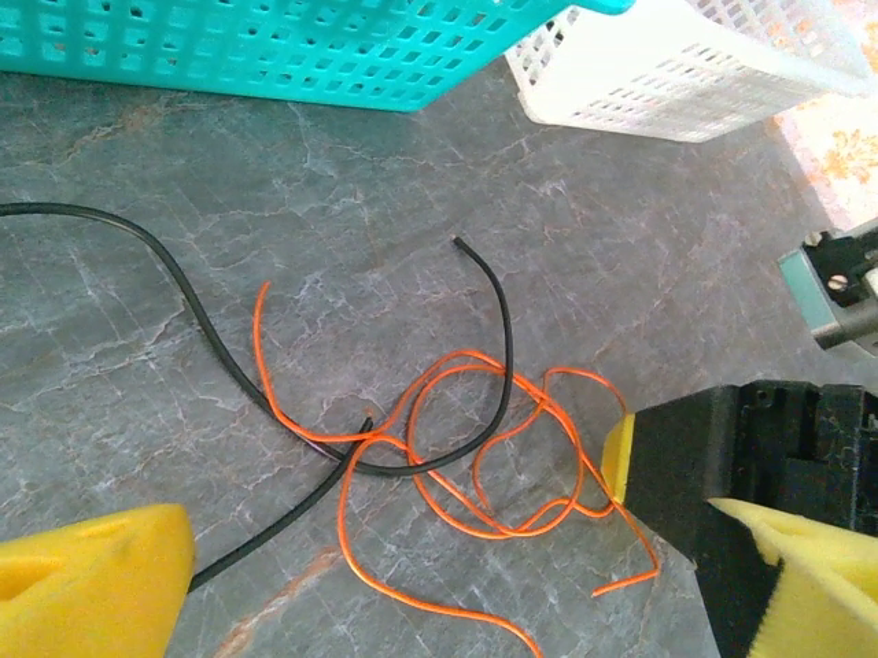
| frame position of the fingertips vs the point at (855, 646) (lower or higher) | Higher. |
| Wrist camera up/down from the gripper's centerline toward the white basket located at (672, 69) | Up. |
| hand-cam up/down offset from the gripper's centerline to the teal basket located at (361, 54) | Up: 78 mm. |
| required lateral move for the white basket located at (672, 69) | Right. |
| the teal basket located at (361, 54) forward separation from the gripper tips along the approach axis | 157 mm. |
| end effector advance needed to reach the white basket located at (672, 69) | 221 mm. |
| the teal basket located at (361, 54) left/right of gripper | Left. |
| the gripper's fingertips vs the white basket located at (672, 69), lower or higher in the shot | Lower. |
